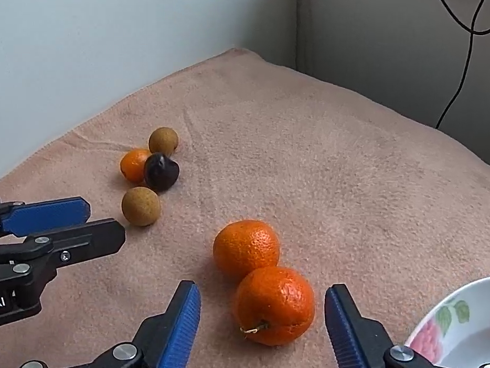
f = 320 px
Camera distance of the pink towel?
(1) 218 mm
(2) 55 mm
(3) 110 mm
(1) 218 mm
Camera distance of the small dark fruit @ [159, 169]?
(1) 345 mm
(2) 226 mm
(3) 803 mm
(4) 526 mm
(2) 226 mm
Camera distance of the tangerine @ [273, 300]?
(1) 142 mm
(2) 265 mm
(1) 142 mm
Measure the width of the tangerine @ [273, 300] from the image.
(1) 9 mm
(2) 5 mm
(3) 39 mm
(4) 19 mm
(3) 39 mm
